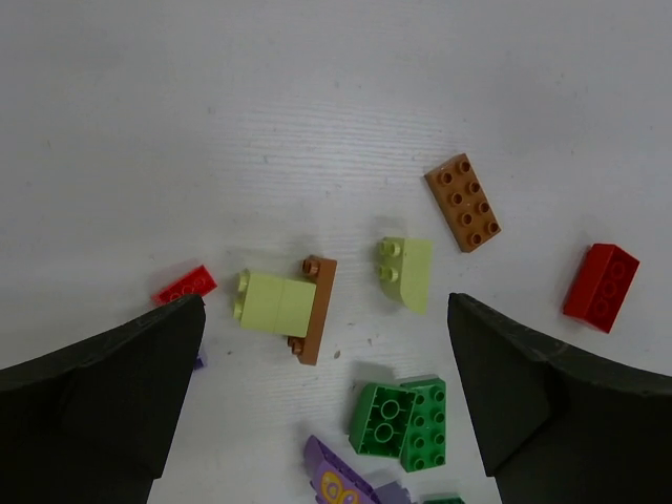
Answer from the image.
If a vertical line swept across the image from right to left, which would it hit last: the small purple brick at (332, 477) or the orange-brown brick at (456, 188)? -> the small purple brick
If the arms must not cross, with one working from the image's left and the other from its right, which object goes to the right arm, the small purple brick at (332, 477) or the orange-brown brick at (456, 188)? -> the orange-brown brick
